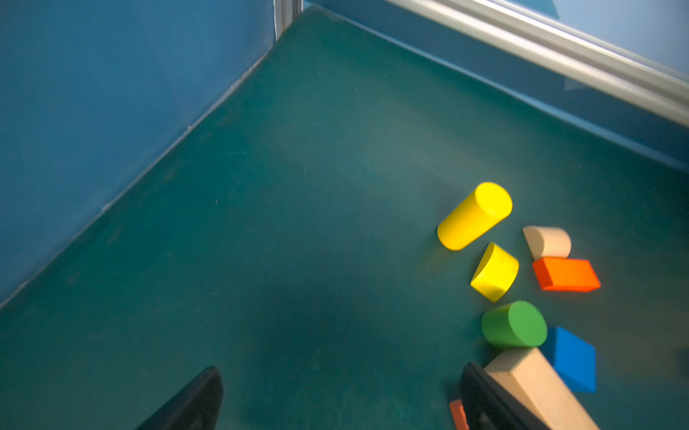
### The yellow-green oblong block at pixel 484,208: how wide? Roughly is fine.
0.03 m

